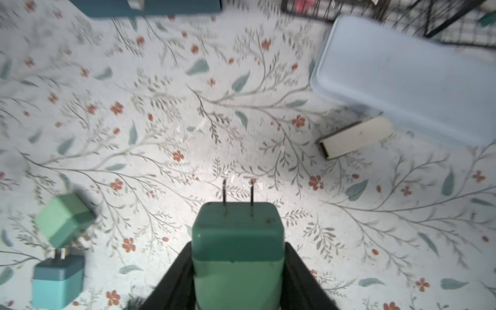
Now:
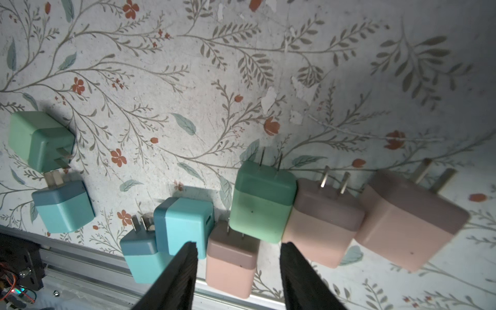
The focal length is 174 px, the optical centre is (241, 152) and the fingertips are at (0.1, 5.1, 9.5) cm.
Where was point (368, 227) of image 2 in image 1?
out of view
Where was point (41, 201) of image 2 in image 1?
[43, 275]
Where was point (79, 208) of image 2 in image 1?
[73, 284]
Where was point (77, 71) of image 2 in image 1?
[121, 175]
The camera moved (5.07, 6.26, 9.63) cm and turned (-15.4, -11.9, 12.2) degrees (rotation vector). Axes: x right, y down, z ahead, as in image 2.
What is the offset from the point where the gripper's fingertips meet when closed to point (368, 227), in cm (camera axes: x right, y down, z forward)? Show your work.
Same point in image 1: out of view, so can't triangulate
Depth by eye ~ 10.7 cm
Right of the camera ~ 7.8 cm
Down from the camera ~ 4.3 cm
From the fingertips = (right, down, depth) - fingertips = (7.8, 4.3, 10.7) - (0.1, 5.1, 9.5) = (7.7, -0.8, 1.2) cm
Between the fingers? no
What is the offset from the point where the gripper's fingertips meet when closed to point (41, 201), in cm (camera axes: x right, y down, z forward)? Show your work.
Same point in image 1: (43, 275)
Lens distortion: small
Corrected for the turn = (43, 275) rotated by (15.4, 11.9, -12.2) degrees = (146, 226)
Disparity in x = 146 - 41 = 105 px
Pixels from centre = 146 - 241 = -95 px
Depth = (focal length * move right - pixels from centre * move ahead) / disparity = (174 * 5.07 - (-95) * 9.63) / 105 = (882.18 - (-914.85)) / 105 = 1797.03 / 105 = 17.1 cm
Right of the camera ~ -19.8 cm
Down from the camera ~ 4.5 cm
From the fingertips = (right, down, depth) - fingertips = (-19.8, 4.5, 17.1) - (0.1, 5.1, 9.5) = (-19.9, -0.6, 7.6) cm
Between the fingers? no
